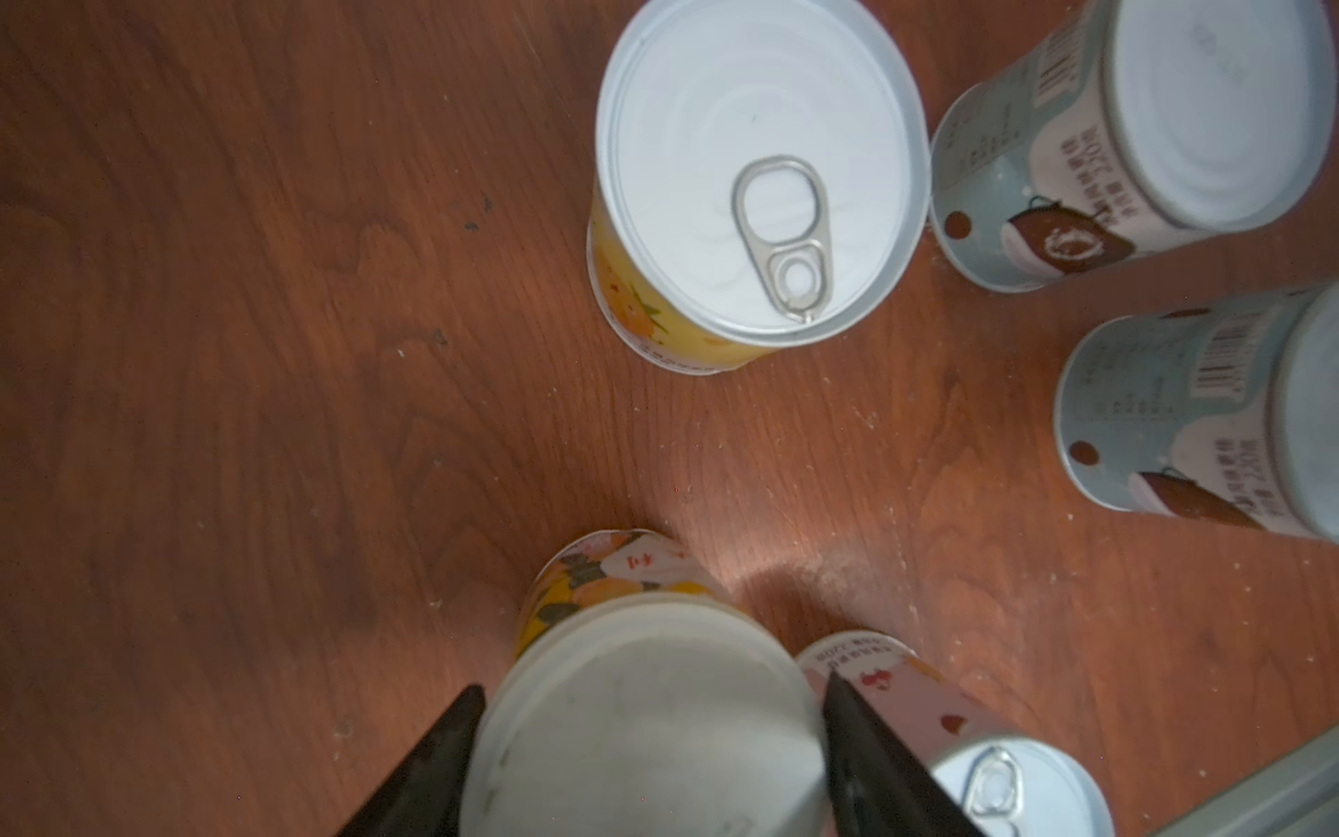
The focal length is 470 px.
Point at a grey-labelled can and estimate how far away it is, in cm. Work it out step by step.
Pixel: (1197, 396)
Endpoints: (1196, 307), (1196, 517)
Size in pixels = 517 - 307 = 210 px
Physical size ≈ 6.6 cm
Distance = focal length * physical size / size in pixels = 470 * 6.6 / 210 = 14.8 cm
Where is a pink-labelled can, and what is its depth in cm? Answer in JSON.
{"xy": [1025, 792], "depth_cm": 12.0}
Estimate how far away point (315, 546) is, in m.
0.144
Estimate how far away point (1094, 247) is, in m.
0.141
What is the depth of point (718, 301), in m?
0.102
